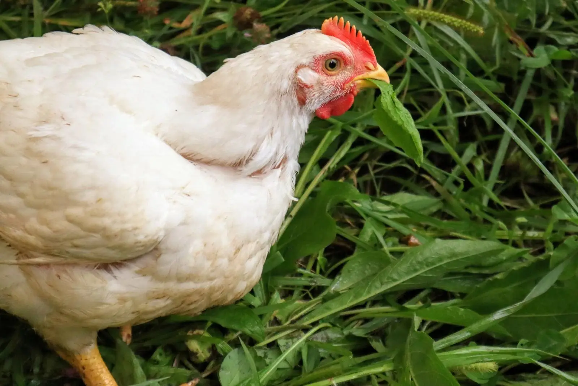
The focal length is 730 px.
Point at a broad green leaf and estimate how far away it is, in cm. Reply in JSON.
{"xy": [412, 272], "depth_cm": 55.0}
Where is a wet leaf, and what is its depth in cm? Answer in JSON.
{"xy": [397, 122], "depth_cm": 46.3}
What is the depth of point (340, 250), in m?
0.615
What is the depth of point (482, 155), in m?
0.656
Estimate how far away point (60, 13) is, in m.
0.617
